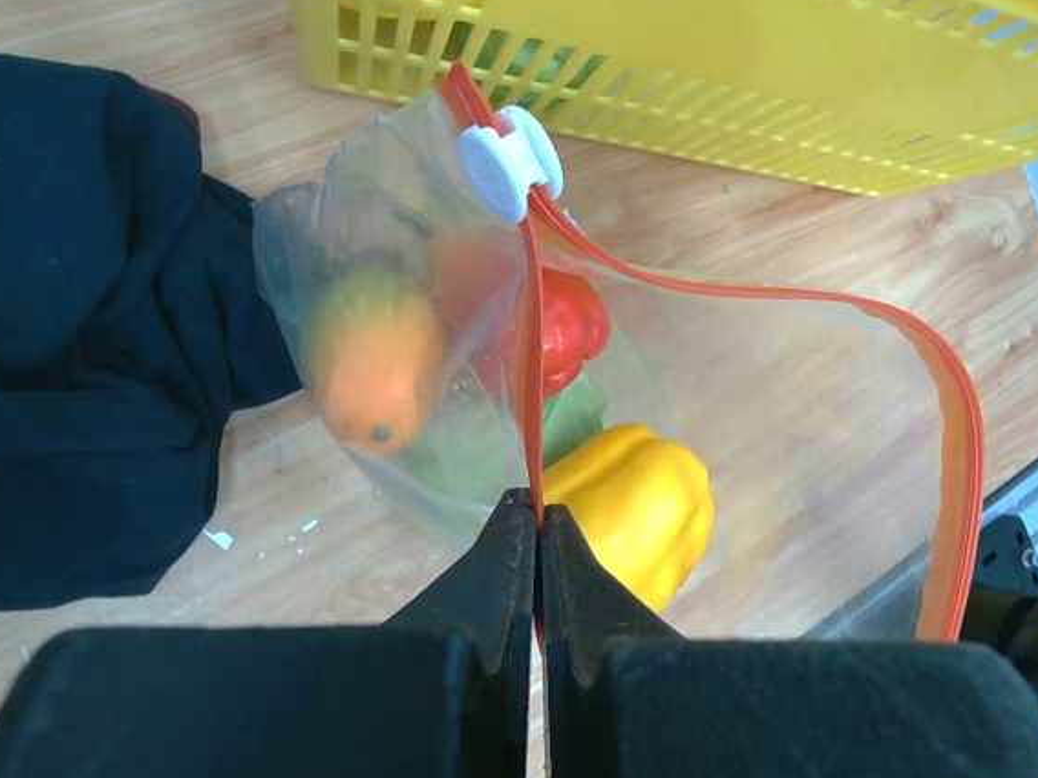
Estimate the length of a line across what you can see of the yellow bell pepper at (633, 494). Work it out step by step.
Actual size ≈ 6.6 cm
Endpoints: (583, 444), (699, 560)
Apparent size = sqrt((699 - 583)^2 + (560 - 444)^2) = 164 px
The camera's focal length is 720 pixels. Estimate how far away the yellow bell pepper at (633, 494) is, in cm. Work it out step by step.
Distance from the camera = focal length * actual size / apparent size = 720 * 6.6 / 164 = 29.0 cm
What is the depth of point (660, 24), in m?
0.268
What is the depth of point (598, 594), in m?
0.093
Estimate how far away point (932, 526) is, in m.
0.501
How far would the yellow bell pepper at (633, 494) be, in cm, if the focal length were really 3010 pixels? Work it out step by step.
Distance from the camera = focal length * actual size / apparent size = 3010 * 6.6 / 164 = 121.1 cm
